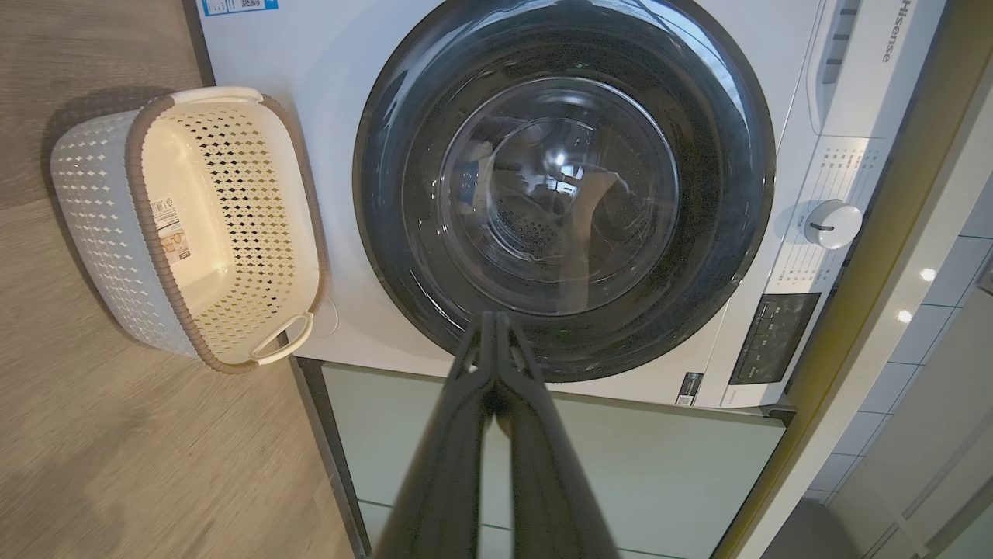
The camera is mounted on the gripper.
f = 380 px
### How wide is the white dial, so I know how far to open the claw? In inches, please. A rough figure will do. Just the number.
2

